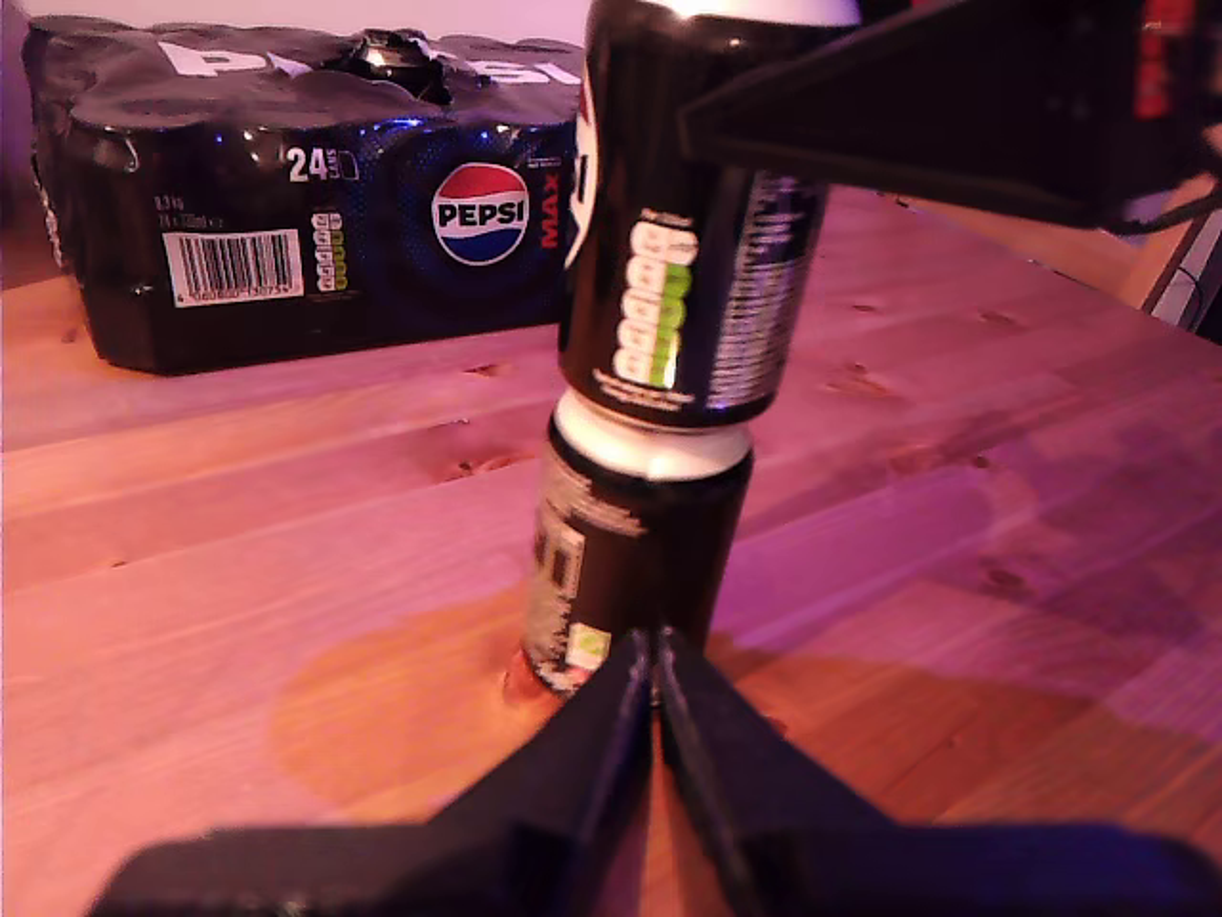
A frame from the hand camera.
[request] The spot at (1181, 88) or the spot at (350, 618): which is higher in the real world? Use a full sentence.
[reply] The one that's higher is the spot at (1181, 88).
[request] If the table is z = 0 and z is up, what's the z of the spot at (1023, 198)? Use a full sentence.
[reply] The spot at (1023, 198) is 194 mm above the table.
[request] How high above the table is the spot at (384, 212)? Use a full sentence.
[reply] Measured up from the table, the spot at (384, 212) is at 77 mm.
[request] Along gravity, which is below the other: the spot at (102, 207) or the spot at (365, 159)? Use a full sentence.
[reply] The one that's lower is the spot at (102, 207).
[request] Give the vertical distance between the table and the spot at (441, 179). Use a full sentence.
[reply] Relative to the table, the height of the spot at (441, 179) is 92 mm.
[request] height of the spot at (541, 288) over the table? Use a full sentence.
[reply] Relative to the table, the height of the spot at (541, 288) is 25 mm.
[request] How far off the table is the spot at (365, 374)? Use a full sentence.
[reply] Relative to the table, the height of the spot at (365, 374) is 0 mm.
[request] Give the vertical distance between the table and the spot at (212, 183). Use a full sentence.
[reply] The spot at (212, 183) is 94 mm above the table.
